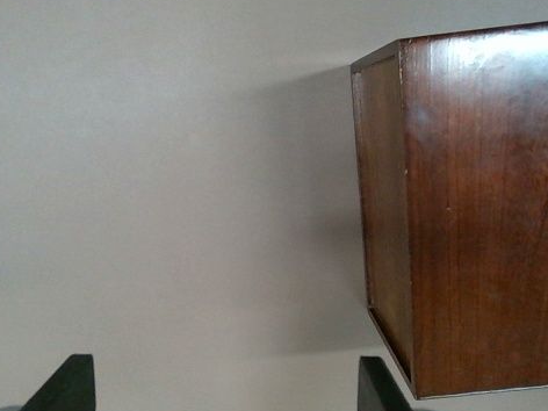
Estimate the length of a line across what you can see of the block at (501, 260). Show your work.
True size ≈ 33.8 cm
Edges: (485, 29), (511, 387)
Apparent size = sqrt((511 - 485)^2 + (387 - 29)^2) = 359 px
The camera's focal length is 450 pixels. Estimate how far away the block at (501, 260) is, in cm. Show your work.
Distance = focal length * true size / apparent size = 450 * 33.8 / 359 = 42.4 cm
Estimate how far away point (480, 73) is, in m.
0.38
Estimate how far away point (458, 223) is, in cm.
40.8
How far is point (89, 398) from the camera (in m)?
0.16
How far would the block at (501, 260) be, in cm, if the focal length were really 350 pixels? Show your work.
Distance = focal length * true size / apparent size = 350 * 33.8 / 359 = 33.0 cm
